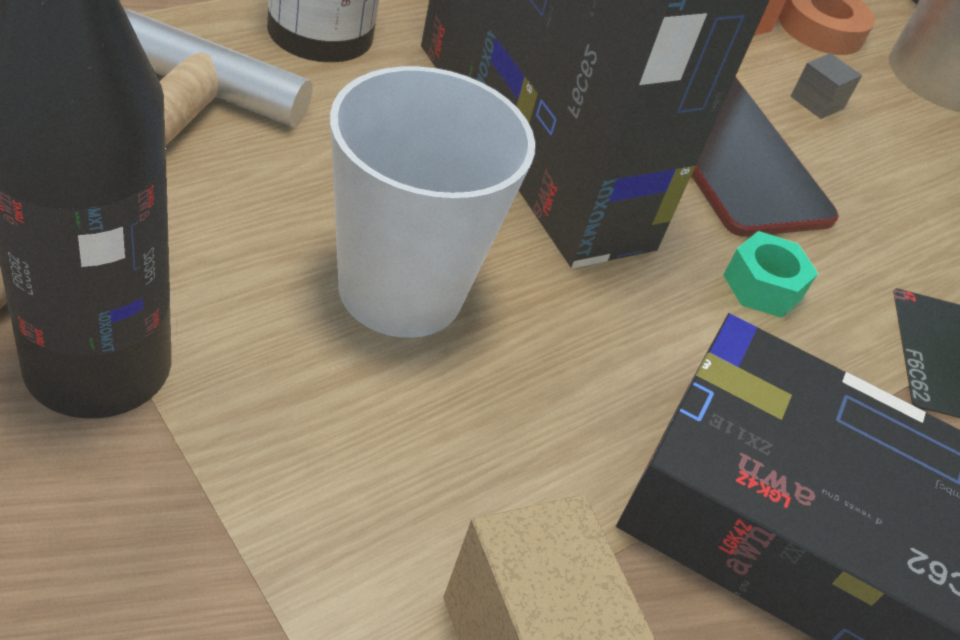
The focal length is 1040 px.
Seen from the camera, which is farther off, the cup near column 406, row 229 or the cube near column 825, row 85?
the cube

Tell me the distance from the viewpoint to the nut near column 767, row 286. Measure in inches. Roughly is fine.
21 inches

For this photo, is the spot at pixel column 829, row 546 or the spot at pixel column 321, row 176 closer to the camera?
the spot at pixel column 829, row 546

